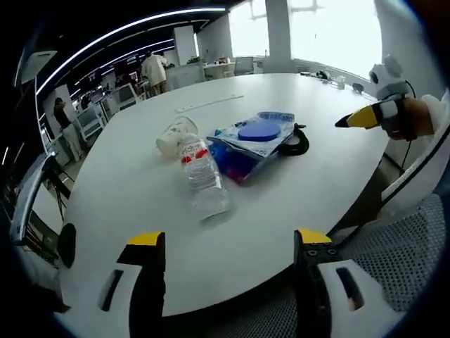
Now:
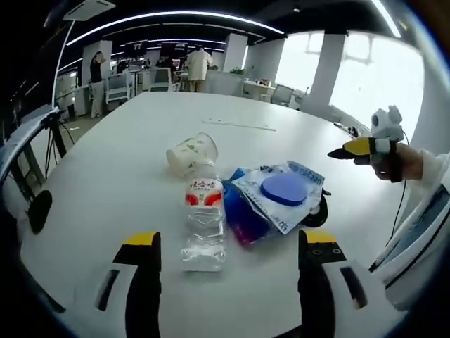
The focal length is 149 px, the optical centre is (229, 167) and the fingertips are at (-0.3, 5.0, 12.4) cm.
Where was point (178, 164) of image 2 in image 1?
[168, 146]
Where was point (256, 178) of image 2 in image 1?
[232, 131]
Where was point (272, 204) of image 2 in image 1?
[250, 143]
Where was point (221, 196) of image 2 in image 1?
[208, 151]
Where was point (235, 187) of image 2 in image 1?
[218, 143]
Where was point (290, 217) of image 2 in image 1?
[268, 146]
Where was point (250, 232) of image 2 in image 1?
[241, 170]
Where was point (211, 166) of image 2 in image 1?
[194, 137]
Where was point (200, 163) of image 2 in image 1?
[185, 138]
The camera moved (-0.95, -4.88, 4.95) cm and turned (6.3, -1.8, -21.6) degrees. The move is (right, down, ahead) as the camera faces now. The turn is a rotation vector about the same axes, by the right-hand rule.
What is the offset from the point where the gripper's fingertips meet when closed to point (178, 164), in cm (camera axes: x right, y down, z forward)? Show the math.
Match in image 1: (168, 146)
Lens distortion: too large to triangulate
Estimated depth ~ 24.7 cm
Right of the camera ~ -8.8 cm
Down from the camera ~ -0.5 cm
Offset = (right, down, depth) - fingertips = (-8.8, -0.5, 24.7) - (-0.3, 5.0, 12.4) = (-8.5, -5.5, 12.3) cm
Would closing now pinch that exact spot? no
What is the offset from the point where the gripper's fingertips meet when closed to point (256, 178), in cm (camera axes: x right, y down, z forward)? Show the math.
Match in image 1: (232, 131)
Lens distortion: small
Without the rotation = (232, 131) rotated by (-6.3, 1.8, 21.6) degrees = (246, 152)
Parallax in y = 152 - 178 = -26 px
Pixels from centre = 152 - 167 = -15 px
Depth = (focal length * move down - pixels from centre * move ahead) / parallax = (149 * (-4.88) - (-15) * 4.95) / (-26) = (-727.12 - (-74.25)) / (-26) = -652.87 / (-26) = 25.1 cm
Right of the camera = (x - centre x) * depth / focal length = (256 - 229) * 25.1 / 149 = 4.5 cm
Down from the camera = (y - centre y) * depth / focal length = (178 - 167) * 25.1 / 149 = 1.9 cm
Offset = (right, down, depth) - fingertips = (4.5, 1.9, 25.1) - (-0.3, 5.0, 12.4) = (4.8, -3.1, 12.7) cm
Would closing now pinch that exact spot? no
